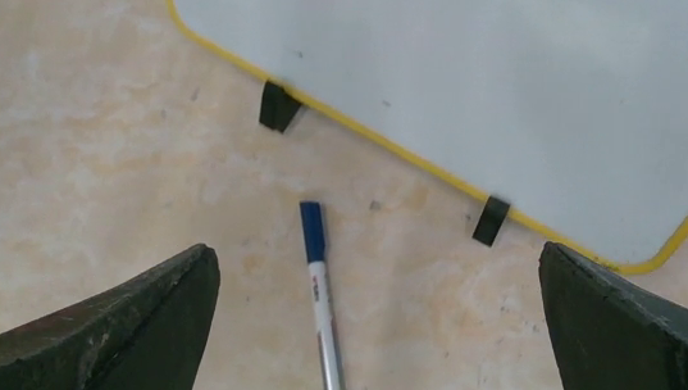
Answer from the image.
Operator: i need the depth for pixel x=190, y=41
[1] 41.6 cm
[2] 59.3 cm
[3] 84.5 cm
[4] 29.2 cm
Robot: 1
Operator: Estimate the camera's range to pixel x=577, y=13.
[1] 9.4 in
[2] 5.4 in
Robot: 1
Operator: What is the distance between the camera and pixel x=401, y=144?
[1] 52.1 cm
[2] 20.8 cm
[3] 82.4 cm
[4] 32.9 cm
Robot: 4
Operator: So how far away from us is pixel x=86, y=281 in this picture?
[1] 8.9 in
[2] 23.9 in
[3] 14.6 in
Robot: 3
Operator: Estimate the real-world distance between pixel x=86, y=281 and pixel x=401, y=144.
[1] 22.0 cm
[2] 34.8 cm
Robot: 1
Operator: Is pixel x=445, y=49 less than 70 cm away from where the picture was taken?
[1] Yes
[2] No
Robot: 1
